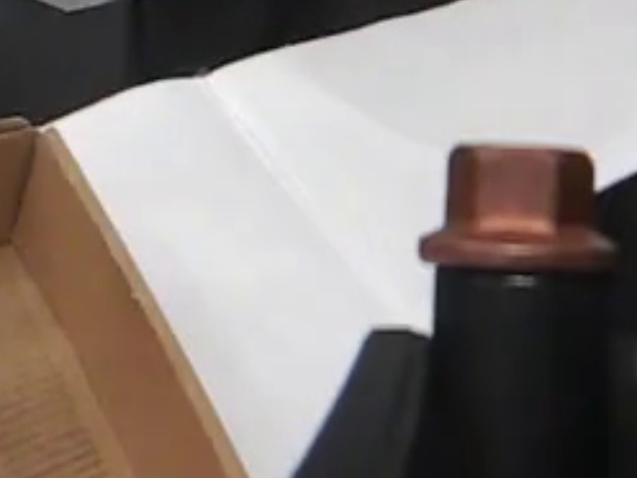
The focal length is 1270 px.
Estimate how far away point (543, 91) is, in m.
0.609
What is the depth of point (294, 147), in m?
0.517
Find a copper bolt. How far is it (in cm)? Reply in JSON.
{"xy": [509, 204], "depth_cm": 10.5}
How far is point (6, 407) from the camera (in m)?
0.373
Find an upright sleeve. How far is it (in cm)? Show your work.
Location: (514, 458)
Endpoints: (427, 434), (604, 434)
Size in the image = 604 - 427 = 177 px
True size ≈ 1.4 cm
Distance from the camera = focal length * true size / size in the image = 1270 * 1.4 / 177 = 10.0 cm
